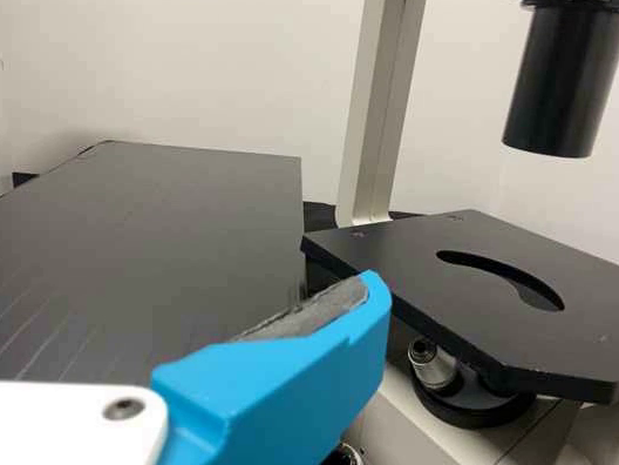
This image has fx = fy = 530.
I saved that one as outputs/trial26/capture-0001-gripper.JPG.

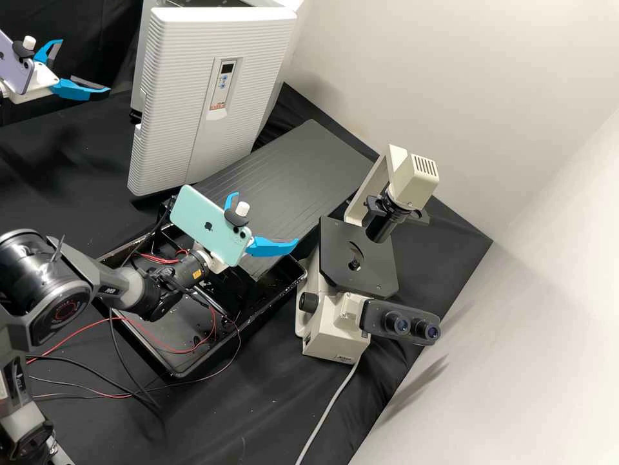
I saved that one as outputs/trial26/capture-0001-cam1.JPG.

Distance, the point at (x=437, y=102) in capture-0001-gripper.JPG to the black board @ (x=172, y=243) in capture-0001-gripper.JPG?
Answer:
Approximately 29.2 inches
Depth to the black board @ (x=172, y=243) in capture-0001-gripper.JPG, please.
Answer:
Approximately 16.7 inches
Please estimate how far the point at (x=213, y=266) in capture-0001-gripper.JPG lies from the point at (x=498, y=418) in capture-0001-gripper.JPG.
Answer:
Approximately 8.4 inches
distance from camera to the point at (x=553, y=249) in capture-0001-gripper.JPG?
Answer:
Approximately 14.4 inches
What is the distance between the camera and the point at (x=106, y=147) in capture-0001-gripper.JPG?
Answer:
Approximately 27.6 inches
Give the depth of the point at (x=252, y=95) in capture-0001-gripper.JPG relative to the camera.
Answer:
Approximately 40.5 inches
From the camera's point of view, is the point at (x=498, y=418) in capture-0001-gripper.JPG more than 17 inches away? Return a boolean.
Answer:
False
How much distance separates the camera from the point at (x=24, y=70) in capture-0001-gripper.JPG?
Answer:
Approximately 40.4 inches
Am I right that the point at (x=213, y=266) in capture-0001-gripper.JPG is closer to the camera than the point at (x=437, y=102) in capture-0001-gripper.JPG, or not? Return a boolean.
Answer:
True
